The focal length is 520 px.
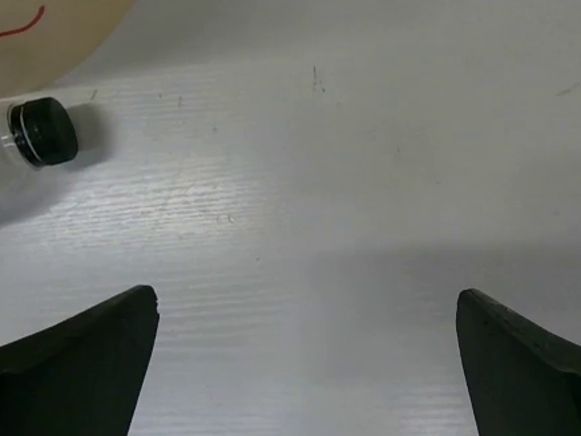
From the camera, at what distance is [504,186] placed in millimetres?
250

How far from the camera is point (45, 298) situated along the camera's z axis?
0.287 meters

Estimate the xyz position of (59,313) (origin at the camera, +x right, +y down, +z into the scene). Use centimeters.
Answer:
(-12.4, 5.1, 28.6)

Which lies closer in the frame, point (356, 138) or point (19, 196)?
point (356, 138)

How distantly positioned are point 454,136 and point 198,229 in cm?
13.7

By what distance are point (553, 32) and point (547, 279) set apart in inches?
4.73

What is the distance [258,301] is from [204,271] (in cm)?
3.2

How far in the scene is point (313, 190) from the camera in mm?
264

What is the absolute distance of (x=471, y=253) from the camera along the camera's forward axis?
0.253 meters

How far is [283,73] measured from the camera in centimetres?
26.5

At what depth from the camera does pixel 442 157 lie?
254mm

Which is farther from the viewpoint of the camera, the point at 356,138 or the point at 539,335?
the point at 356,138

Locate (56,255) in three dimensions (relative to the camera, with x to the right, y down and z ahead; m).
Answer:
(-0.125, 0.020, 0.285)

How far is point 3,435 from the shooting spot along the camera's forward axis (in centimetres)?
8.2

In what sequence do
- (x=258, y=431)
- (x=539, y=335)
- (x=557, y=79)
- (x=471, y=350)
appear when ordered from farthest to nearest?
(x=258, y=431) > (x=557, y=79) > (x=471, y=350) > (x=539, y=335)

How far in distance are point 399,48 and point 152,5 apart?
12.8 centimetres

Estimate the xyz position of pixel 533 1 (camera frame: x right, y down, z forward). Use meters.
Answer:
(0.117, -0.104, 0.246)

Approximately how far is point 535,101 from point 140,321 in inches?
8.21

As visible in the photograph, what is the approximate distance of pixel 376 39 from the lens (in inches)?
10.13

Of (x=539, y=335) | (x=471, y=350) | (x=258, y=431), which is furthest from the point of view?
(x=258, y=431)

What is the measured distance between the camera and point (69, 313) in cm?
28.5

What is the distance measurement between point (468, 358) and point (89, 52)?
0.789ft

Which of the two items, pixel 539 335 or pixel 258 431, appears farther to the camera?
pixel 258 431
